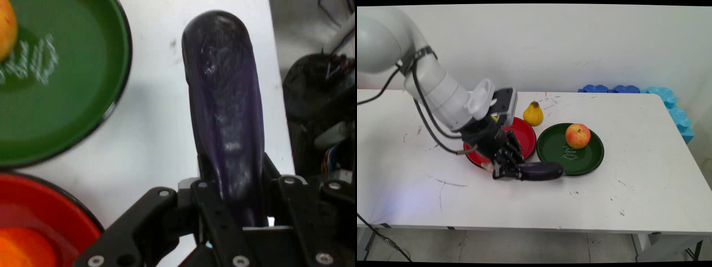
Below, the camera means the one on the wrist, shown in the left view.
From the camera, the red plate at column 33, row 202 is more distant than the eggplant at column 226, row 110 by 117mm.
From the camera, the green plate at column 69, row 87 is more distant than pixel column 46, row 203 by 59mm.
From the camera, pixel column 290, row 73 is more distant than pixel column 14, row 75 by 451mm.
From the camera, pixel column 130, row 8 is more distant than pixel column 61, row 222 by 74mm.
